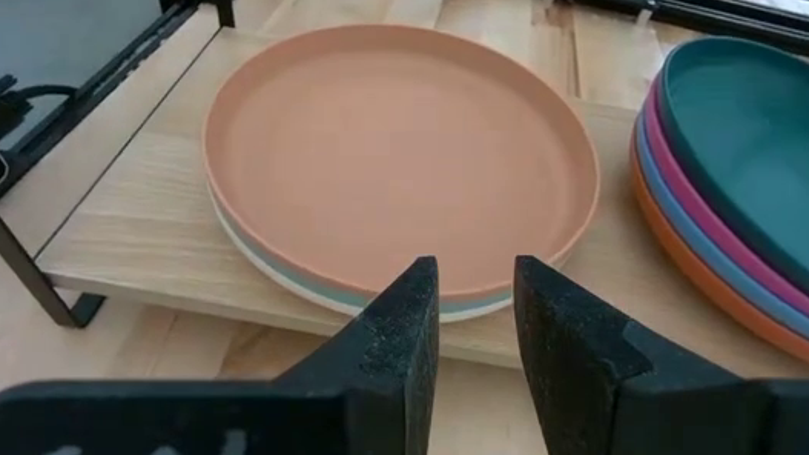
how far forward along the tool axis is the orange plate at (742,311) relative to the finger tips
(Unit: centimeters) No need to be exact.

9

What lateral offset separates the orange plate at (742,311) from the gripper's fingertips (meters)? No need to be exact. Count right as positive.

0.12

